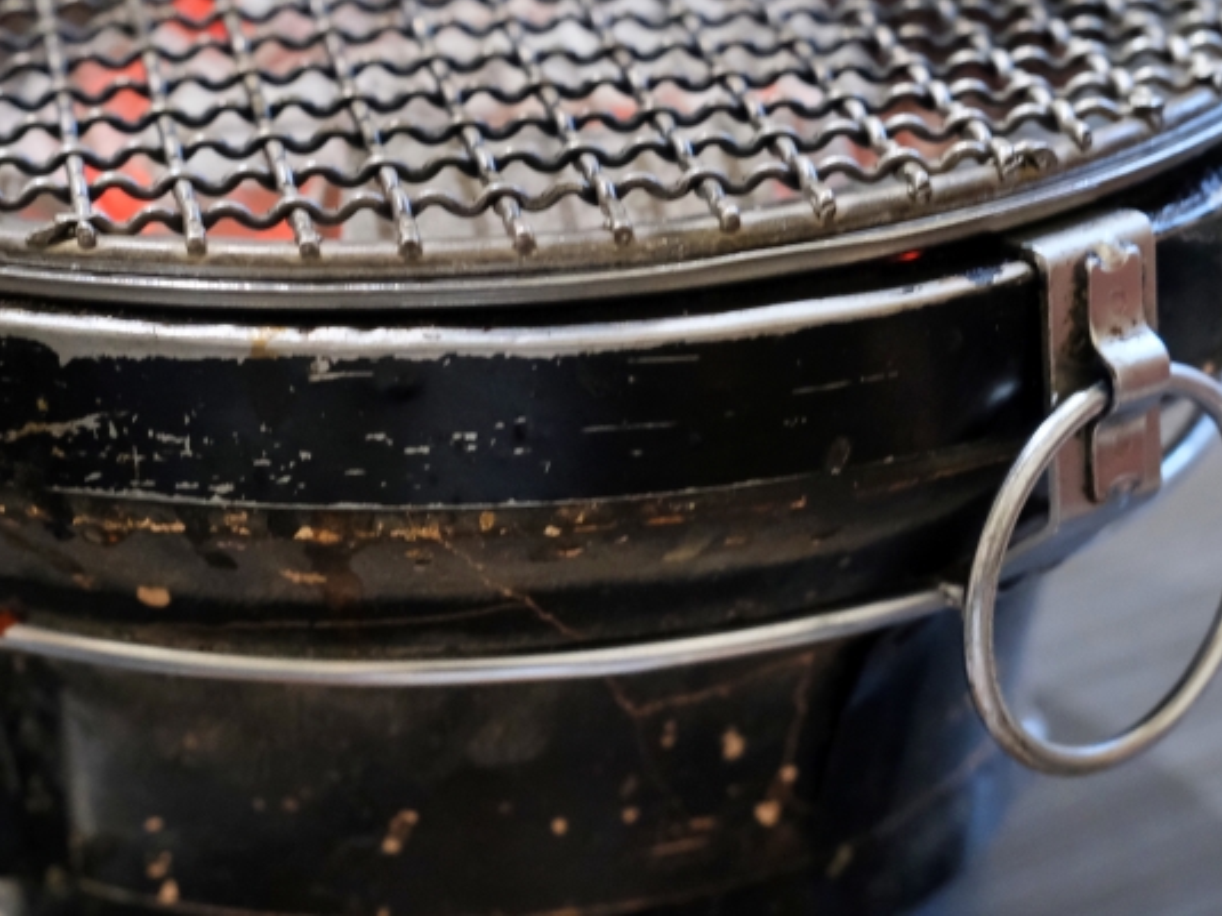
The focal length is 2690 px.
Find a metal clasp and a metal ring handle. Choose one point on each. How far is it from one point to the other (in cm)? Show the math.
Metal clasp: pixel (1102, 355), depth ≈ 35.9 cm
Metal ring handle: pixel (994, 560), depth ≈ 36.1 cm
Offset across the image ≈ 3.1 cm
Depth offset = 36.1 - 35.9 = 0.2 cm
Distance = √(offset across the image² + depth offset²) = √(3.1² + 0.2²) = 3.1 cm
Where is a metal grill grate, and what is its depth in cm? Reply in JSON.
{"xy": [396, 35], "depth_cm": 42.1}
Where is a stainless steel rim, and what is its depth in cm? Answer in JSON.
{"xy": [348, 275], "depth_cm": 34.7}
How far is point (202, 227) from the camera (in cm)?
35.2
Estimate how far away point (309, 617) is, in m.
0.375
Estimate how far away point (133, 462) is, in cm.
35.5
